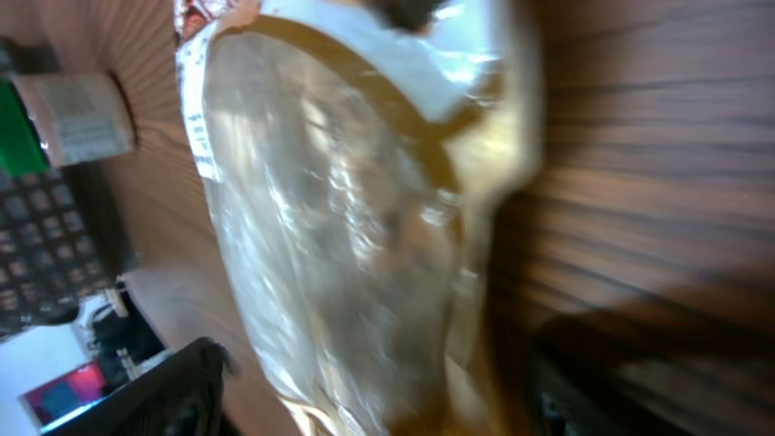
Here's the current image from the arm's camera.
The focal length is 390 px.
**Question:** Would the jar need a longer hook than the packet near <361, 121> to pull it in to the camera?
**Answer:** Yes.

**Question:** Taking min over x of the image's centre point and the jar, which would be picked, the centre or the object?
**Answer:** The object.

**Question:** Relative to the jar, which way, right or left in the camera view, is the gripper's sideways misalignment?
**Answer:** Right.

